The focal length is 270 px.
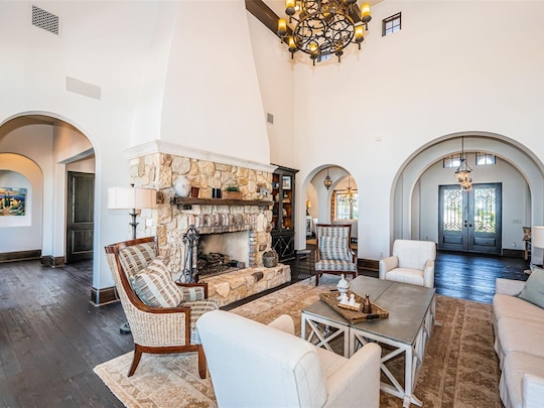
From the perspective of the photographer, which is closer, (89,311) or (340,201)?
(89,311)

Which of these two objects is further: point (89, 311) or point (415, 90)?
point (415, 90)

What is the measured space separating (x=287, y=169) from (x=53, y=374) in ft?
18.1

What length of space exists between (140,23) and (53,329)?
4.45 meters

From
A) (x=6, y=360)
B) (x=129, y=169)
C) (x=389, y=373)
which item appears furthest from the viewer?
(x=129, y=169)

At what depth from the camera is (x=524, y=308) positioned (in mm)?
2450

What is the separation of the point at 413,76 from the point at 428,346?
515cm

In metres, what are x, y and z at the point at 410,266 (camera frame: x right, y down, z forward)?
(2.28, 1.02, 4.22)

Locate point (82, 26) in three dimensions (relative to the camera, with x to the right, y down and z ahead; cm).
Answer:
(-263, -247, 390)

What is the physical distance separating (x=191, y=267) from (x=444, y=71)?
19.3ft

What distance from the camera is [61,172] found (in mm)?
6796

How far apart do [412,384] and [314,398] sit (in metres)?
1.47

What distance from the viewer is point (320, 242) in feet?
17.0

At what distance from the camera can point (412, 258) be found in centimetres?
422

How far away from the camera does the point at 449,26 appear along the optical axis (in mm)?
4982

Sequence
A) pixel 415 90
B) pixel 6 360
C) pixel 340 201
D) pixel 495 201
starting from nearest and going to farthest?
pixel 6 360 → pixel 415 90 → pixel 495 201 → pixel 340 201

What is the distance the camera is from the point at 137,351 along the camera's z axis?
2.36m

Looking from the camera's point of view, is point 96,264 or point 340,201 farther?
point 340,201

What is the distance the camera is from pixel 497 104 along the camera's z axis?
14.8 ft

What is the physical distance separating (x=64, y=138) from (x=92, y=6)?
3.47 metres

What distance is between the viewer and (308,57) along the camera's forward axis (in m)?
6.89

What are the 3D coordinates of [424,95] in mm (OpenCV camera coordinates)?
(3137, -2227, 5263)

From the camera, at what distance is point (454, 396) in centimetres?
195
